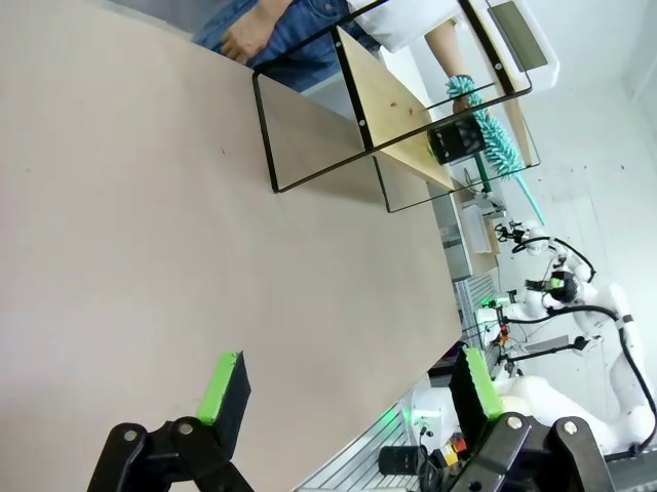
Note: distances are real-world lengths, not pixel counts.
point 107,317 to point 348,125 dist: 65.5 cm
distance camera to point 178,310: 33.8 cm
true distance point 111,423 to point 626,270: 372.6 cm
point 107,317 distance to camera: 27.4 cm
